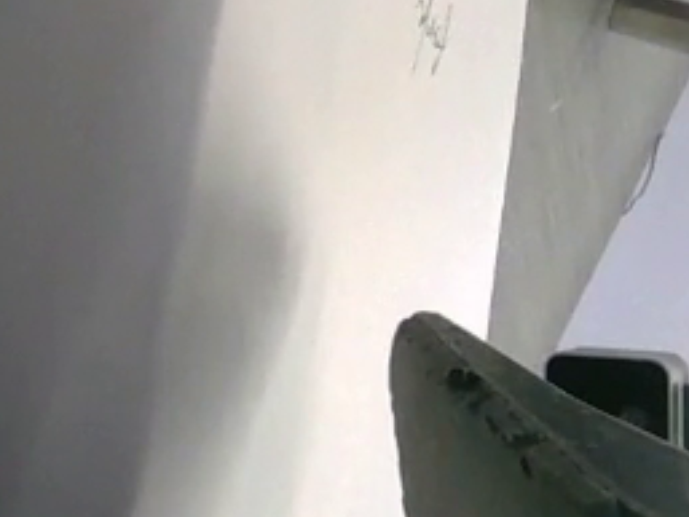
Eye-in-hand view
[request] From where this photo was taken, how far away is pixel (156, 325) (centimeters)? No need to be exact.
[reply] 13 cm.
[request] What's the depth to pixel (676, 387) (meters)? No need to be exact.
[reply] 0.40 m.
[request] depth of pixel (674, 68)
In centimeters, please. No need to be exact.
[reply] 83 cm.
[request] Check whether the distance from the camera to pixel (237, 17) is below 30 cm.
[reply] Yes.
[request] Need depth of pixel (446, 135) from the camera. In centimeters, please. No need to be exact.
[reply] 24 cm.
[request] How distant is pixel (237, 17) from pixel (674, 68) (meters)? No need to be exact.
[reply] 0.73 m.
